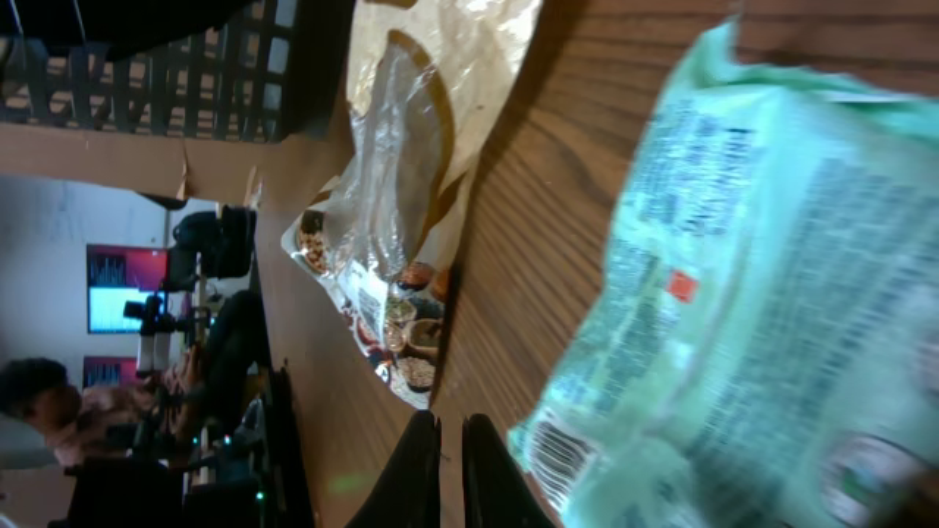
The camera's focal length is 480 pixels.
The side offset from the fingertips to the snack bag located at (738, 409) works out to 5 centimeters to the right.
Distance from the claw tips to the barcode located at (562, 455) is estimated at 3 centimeters.
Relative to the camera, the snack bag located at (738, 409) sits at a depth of 8 centimeters.
